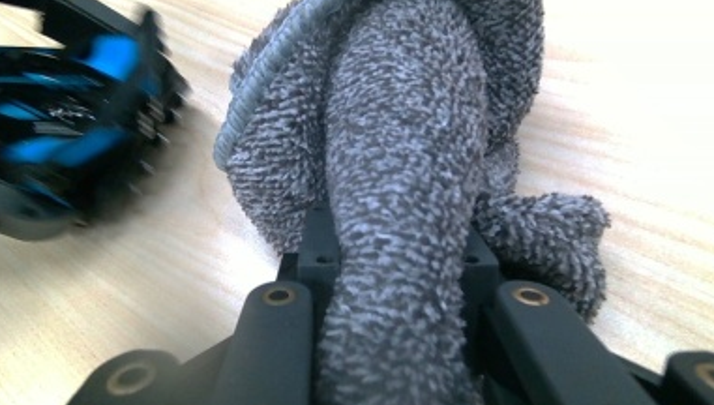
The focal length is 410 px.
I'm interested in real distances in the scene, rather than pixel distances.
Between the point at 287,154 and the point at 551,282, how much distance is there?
64 mm

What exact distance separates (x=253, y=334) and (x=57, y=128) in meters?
0.105

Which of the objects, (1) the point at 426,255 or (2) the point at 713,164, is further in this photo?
(2) the point at 713,164

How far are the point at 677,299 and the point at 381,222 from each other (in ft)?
0.274

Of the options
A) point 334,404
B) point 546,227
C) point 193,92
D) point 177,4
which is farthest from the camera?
point 177,4

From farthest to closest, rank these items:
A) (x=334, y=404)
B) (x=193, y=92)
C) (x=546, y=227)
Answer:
(x=193, y=92)
(x=546, y=227)
(x=334, y=404)

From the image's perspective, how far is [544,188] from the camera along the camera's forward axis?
12.2 centimetres

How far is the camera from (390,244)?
69mm

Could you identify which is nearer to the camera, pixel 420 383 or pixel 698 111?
pixel 420 383

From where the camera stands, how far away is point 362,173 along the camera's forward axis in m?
0.076

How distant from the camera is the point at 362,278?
6.8 cm

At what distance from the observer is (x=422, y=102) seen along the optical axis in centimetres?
7.7

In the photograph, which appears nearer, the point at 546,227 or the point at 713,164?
the point at 546,227

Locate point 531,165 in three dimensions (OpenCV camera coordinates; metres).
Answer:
(0.053, -0.011, 0.127)

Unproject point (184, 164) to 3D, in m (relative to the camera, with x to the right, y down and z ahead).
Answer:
(-0.064, -0.014, 0.149)

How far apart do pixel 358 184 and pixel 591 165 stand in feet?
0.279

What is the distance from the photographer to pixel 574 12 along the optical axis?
0.158 m

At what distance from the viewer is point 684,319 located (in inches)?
3.90

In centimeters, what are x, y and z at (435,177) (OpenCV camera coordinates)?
(1.4, -0.5, 7.4)

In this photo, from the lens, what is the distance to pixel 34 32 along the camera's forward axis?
0.214 meters

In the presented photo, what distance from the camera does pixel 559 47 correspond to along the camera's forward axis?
15.0cm

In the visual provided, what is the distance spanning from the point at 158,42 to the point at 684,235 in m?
0.168

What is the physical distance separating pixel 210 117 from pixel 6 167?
6.8cm
